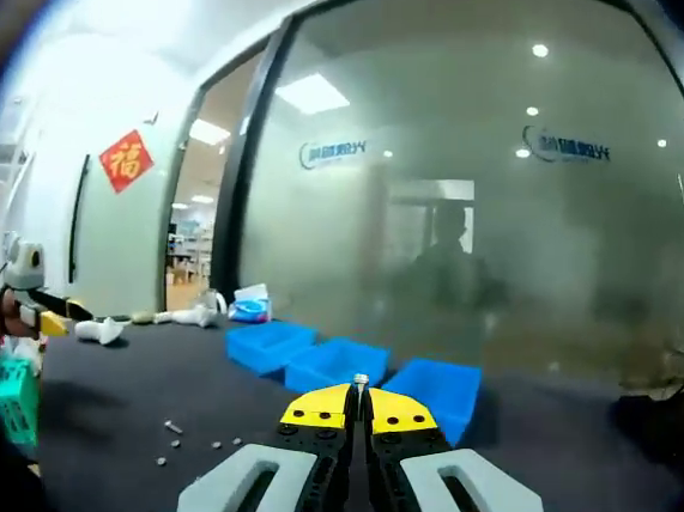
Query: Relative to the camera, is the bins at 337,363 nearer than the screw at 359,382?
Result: No.
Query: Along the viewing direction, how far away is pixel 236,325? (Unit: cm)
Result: 66.2 centimetres.
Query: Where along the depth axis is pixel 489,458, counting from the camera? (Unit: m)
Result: 0.181 metres.
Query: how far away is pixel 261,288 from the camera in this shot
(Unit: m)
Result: 0.739 metres.
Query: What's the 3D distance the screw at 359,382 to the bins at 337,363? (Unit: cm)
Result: 37.7 centimetres.
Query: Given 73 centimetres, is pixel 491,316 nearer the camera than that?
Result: Yes.
